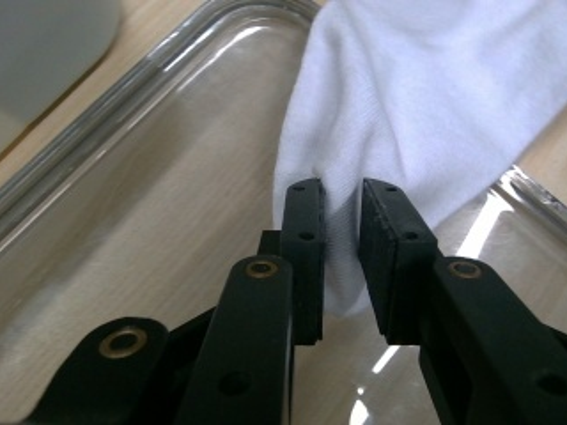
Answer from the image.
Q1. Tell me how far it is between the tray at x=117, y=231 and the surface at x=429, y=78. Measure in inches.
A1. Approx. 4.3 inches

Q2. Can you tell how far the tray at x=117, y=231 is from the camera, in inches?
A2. Approx. 4.9 inches

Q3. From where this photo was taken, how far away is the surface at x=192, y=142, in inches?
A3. Approx. 5.2 inches

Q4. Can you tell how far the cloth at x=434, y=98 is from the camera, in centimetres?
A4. Approx. 11.6 centimetres

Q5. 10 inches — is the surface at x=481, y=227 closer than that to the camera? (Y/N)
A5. Y

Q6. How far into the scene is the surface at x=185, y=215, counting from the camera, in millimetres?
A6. Approx. 127 millimetres

